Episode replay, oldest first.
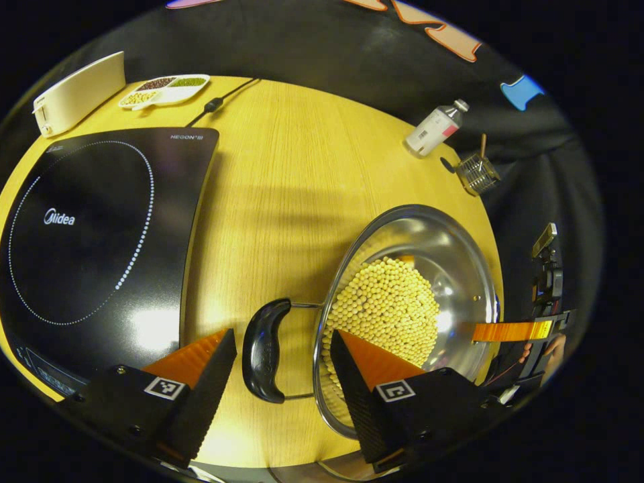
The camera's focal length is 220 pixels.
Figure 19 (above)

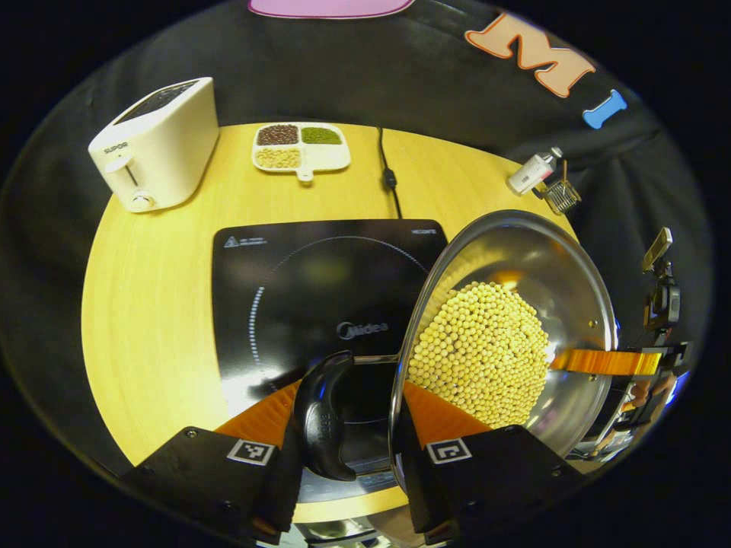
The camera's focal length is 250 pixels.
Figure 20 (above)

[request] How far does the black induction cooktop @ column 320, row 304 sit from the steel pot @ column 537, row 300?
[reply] 0.217 m
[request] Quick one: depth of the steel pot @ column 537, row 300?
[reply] 0.203 m
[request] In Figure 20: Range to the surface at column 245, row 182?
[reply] 0.292 m
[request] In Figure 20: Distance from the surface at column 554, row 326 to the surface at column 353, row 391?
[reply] 0.220 m
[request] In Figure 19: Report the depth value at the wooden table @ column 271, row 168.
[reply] 0.239 m
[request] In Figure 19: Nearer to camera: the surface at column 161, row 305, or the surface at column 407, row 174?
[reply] the surface at column 161, row 305
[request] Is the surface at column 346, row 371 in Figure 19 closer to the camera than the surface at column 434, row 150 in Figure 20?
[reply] yes
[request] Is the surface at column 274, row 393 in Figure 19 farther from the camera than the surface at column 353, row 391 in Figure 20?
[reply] no
